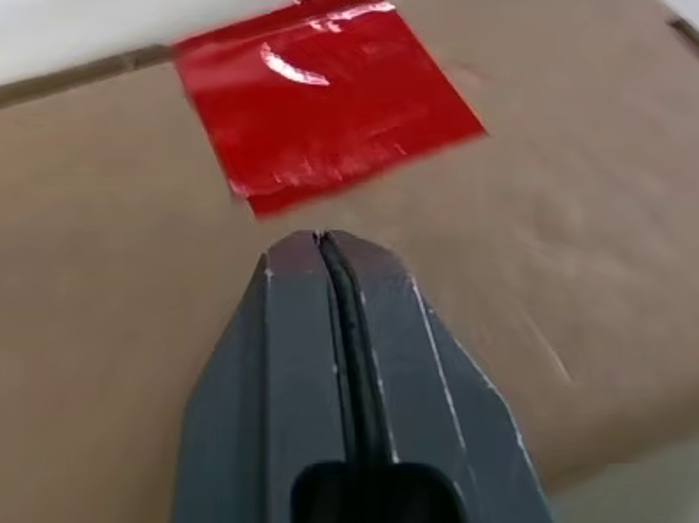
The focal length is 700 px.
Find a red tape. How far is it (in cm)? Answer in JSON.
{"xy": [318, 92], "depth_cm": 12.7}
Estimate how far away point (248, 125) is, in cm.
12.3
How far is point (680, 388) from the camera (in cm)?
9.3
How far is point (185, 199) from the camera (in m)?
0.114
